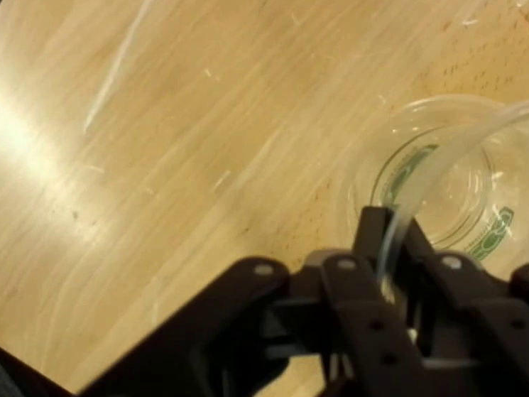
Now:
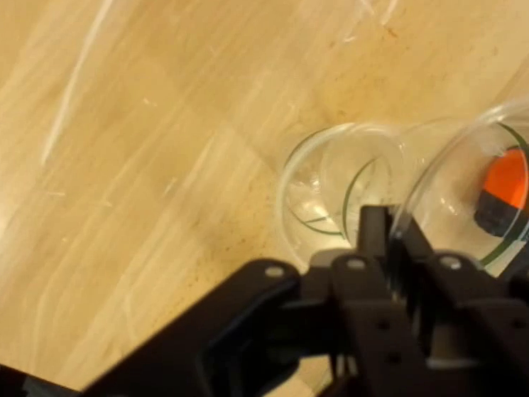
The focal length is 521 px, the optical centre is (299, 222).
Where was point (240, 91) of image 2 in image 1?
[321, 73]
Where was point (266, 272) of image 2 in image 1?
on the gripper
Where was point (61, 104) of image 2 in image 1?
[112, 66]
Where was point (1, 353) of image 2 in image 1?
[13, 342]
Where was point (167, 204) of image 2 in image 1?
[215, 201]
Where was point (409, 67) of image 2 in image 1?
out of view
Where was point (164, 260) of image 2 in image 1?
[202, 267]
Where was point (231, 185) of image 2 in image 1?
[294, 189]
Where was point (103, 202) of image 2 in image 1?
[143, 186]
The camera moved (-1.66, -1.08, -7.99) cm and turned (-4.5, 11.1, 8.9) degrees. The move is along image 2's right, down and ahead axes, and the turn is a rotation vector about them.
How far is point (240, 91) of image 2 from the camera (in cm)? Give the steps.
Match in image 1: (321, 73)
Lens distortion: small
Corrected for the turn = (321, 73) rotated by (4.5, -11.1, -8.9) degrees = (191, 31)
Shift in y = 31 − 91 = -60 px
Pixels from centre = 31 − 222 = -191 px
Depth = (focal length × move down − pixels from centre × move ahead) ÷ shift = (521 × (-1.08) − (-191) × (-7.99)) ÷ (-60) = (-562.68 − 1526.09) ÷ (-60) = -2088.77 ÷ (-60) = 34.8 cm
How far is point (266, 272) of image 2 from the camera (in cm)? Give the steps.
Match in image 1: it moves with the camera, so can't triangulate
Depth by eye ≈ 12.2 cm
